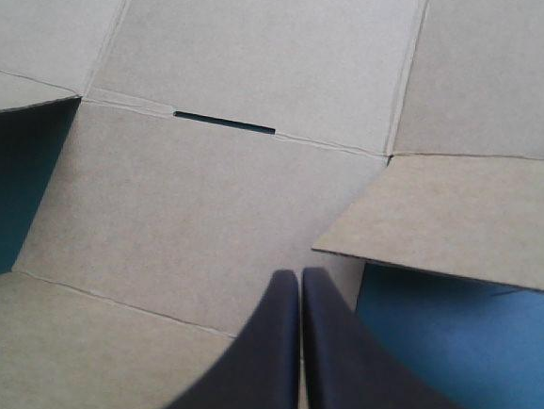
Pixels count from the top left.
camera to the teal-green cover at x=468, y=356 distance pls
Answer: About 0.187 meters
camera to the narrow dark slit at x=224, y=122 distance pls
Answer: About 0.240 meters
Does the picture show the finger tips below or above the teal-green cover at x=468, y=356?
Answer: Above
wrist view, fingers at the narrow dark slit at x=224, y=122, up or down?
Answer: Up
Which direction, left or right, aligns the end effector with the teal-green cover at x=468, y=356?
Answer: Right
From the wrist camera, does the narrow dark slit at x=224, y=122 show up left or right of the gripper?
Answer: Left
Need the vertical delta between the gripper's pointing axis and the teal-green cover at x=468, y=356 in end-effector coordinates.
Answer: Down 0.060 meters
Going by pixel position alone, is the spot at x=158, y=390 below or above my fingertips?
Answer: Below
